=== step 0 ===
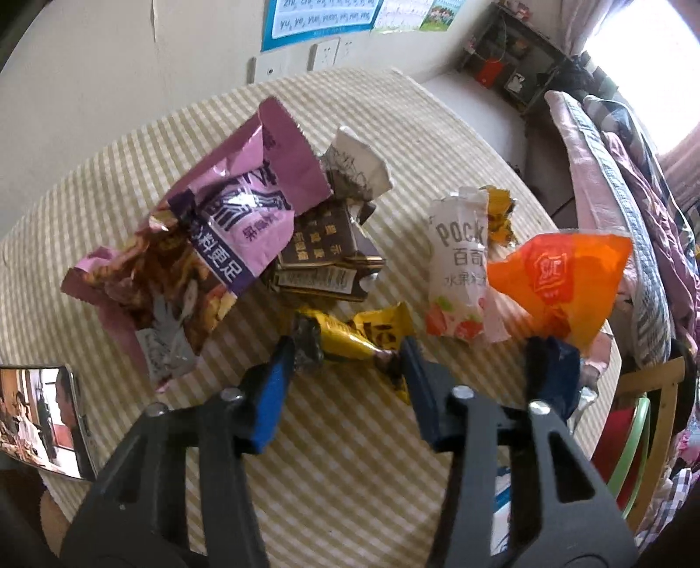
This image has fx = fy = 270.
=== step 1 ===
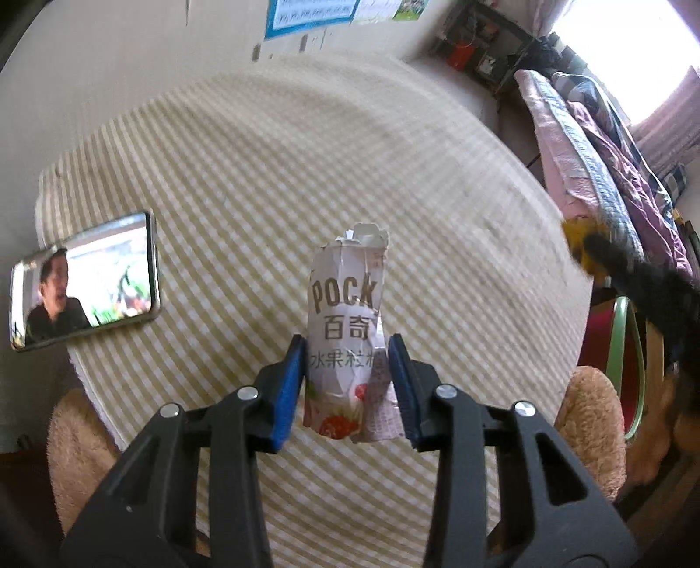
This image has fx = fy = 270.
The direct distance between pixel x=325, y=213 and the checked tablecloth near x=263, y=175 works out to 0.058 metres.
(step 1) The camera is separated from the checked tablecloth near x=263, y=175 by 0.188 metres.
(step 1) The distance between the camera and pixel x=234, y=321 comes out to 0.147 metres.
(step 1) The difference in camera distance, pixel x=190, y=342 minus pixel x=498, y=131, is -1.100 metres.
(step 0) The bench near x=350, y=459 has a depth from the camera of 0.118 metres.
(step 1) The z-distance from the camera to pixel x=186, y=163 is 0.174 metres.
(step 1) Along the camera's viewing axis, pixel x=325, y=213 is 0.191 metres out.
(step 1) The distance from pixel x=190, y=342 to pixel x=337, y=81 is 0.317 metres.
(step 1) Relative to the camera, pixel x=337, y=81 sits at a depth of 0.268 metres.
